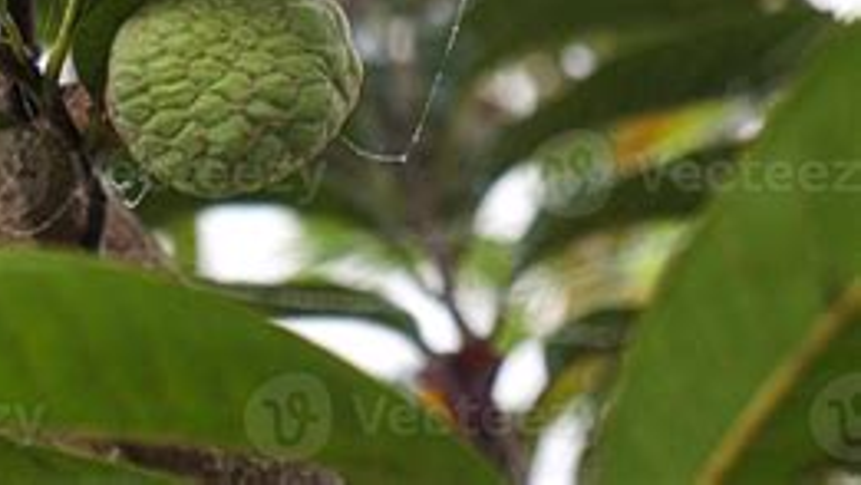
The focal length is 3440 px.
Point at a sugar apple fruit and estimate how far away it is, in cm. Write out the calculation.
Position in the image: (232, 84)
Edges: (110, 113), (354, 51)
Span in the image = √((354 - 110)² + (113 - 51)²) = 252 px
Real span ≈ 4.9 cm
Depth = focal length × real span / span in the image = 3440 × 4.9 / 252 = 66.9 cm
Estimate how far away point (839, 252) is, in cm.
50.8
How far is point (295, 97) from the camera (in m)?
0.68
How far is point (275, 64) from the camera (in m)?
0.68
